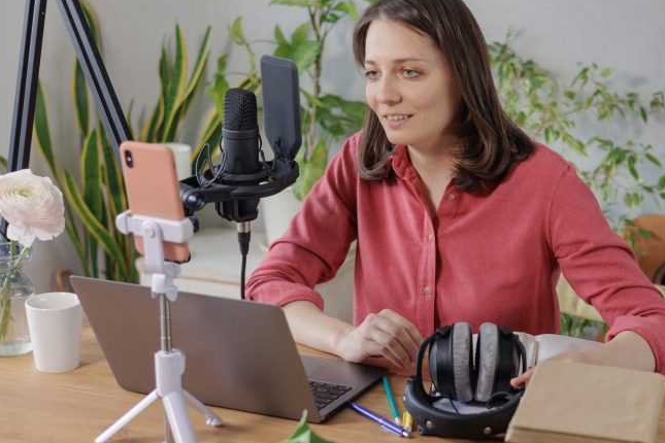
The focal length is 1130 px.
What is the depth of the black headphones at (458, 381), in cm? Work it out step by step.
Opposite edges: (404, 387), (523, 387)
Real span across the line of sight: about 15.9 cm
Span in pixels = 523 - 404 = 119 px
Depth = focal length * real span / span in pixels = 1130 * 15.9 / 119 = 151.0 cm
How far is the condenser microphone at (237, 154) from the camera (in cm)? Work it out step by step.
Opposite edges: (244, 88), (237, 222)
Real span across the line of sight: about 18.3 cm
Span in pixels = sqrt((244 - 237)^2 + (222 - 88)^2) = 134 px
Depth = focal length * real span / span in pixels = 1130 * 18.3 / 134 = 154.3 cm
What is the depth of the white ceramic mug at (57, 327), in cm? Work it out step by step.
Opposite edges: (54, 291), (54, 373)
Real span across the line of sight: about 12.1 cm
Span in pixels = 373 - 291 = 82 px
Depth = focal length * real span / span in pixels = 1130 * 12.1 / 82 = 166.7 cm
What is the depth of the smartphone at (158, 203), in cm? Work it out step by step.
Opposite edges: (151, 143), (166, 260)
Real span across the line of sight: about 14.0 cm
Span in pixels = sqrt((166 - 151)^2 + (260 - 143)^2) = 118 px
Depth = focal length * real span / span in pixels = 1130 * 14.0 / 118 = 134.1 cm
